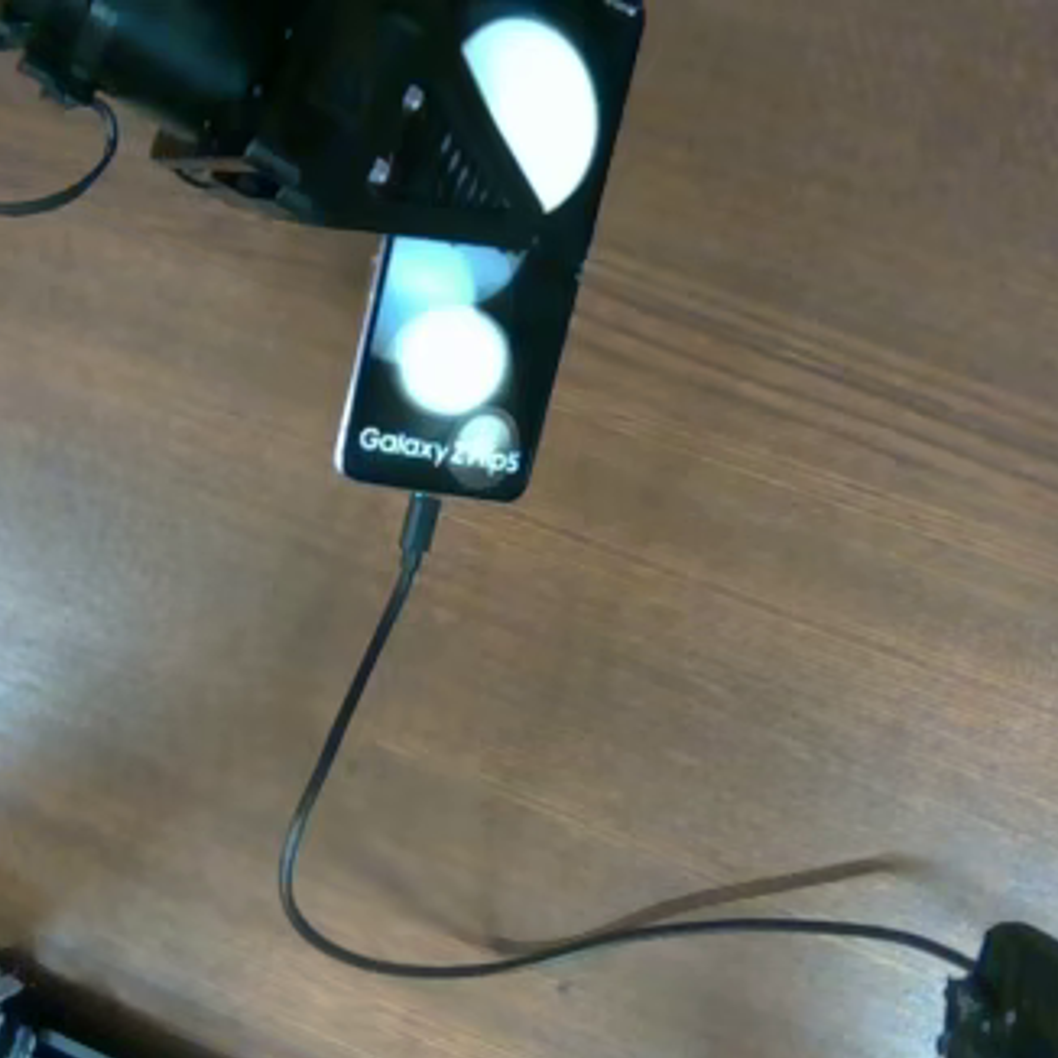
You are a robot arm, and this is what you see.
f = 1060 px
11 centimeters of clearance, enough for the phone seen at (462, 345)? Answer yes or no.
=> yes
